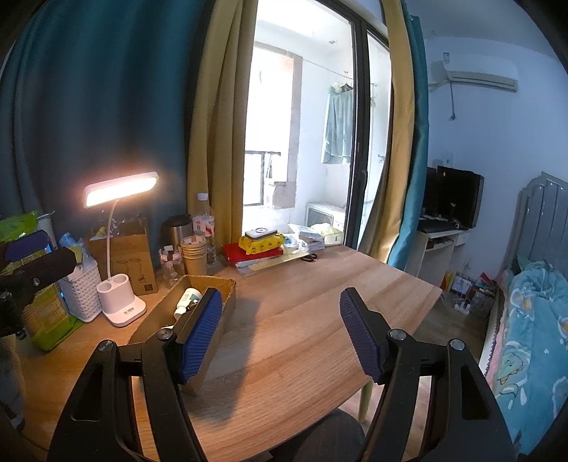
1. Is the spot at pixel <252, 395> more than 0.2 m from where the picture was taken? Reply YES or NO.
YES
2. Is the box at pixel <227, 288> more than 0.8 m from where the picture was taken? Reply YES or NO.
NO
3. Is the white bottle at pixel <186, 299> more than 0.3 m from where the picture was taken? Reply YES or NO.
YES
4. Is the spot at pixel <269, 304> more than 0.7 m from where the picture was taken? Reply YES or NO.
NO
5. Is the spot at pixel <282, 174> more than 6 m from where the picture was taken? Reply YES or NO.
NO
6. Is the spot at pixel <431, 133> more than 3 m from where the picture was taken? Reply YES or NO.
NO
